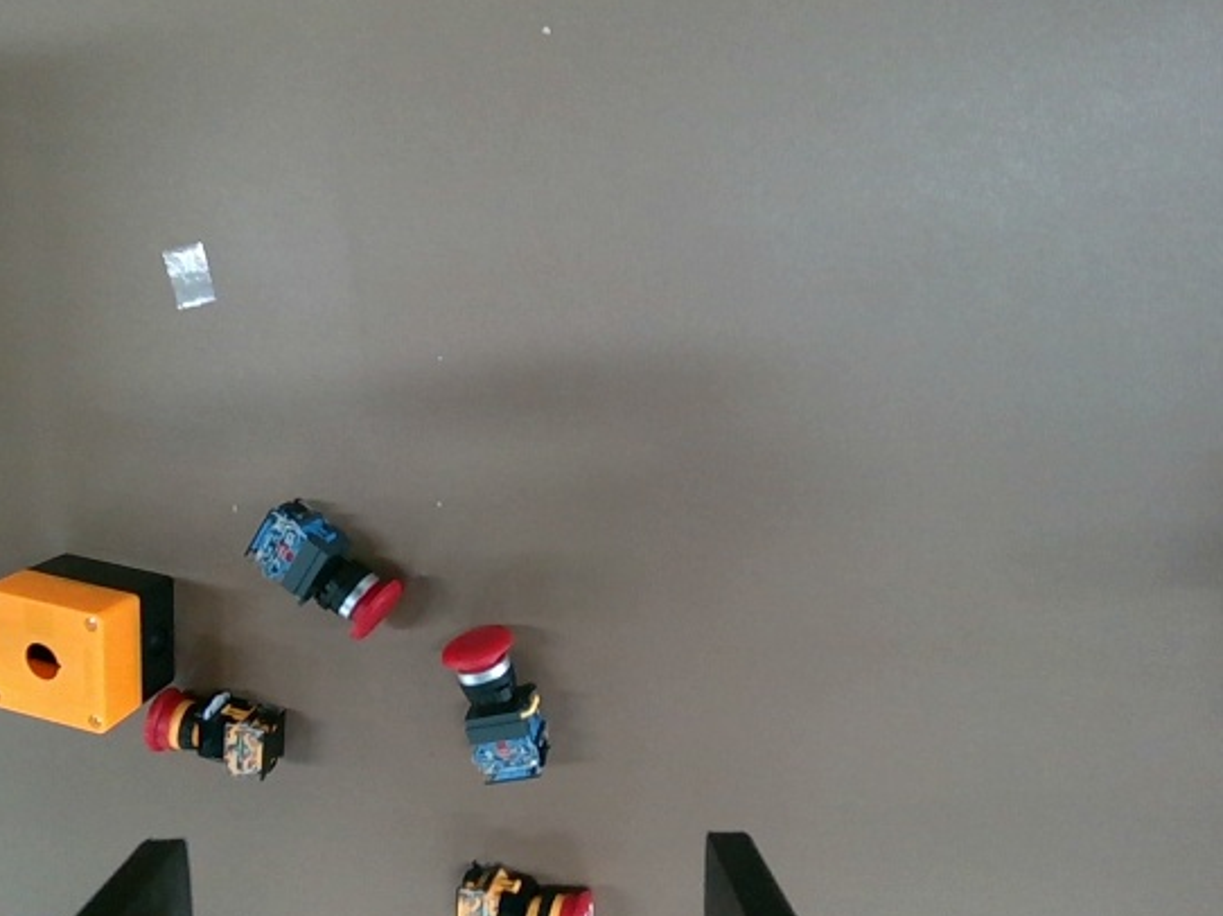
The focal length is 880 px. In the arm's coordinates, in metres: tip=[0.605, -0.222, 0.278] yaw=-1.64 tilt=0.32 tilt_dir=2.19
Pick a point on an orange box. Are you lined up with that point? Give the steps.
Orange box: at (77, 644)
Going straight down, the gripper lands at: (631, 486)
Gap right in the image ≈ -0.283 m
Gap up in the image ≈ -0.082 m
Image right, in the arm's axes = (cos(yaw), sin(yaw)) = (cos(-1.64), sin(-1.64)) = (-0.069, -0.998)
Image up, in the arm's axes = (-sin(yaw), cos(yaw)) = (0.998, -0.069)
Move = gap right × image right + gap up × image up = -0.283 × (-0.069, -0.998) + (-0.082) × (0.998, -0.069) = (-0.062, 0.288) m
New position = tip + move = (0.605, -0.222) + (-0.062, 0.288) = (0.543, 0.066) m
Length of the move = √((-0.062)² + 0.288²) = 0.295 m
Lined up (within 0.02 m)? 0.295 ≥ 0.02, so no
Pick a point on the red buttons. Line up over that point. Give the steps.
Red buttons: at (366, 601)
Going straight down, the gripper lands at: (631, 486)
Gap right in the image ≈ -0.131 m
Gap up in the image ≈ -0.059 m
Image right, in the arm's axes = (cos(yaw), sin(yaw)) = (cos(-1.64), sin(-1.64)) = (-0.069, -0.998)
Image up, in the arm's axes = (-sin(yaw), cos(yaw)) = (0.998, -0.069)
Move = gap right × image right + gap up × image up = -0.131 × (-0.069, -0.998) + (-0.059) × (0.998, -0.069) = (-0.050, 0.135) m
New position = tip + move = (0.605, -0.222) + (-0.050, 0.135) = (0.555, -0.087) m
Length of the move = √((-0.050)² + 0.135²) = 0.144 m
Lined up before the move (within 0.02 m)? 0.144 ≥ 0.02, so no
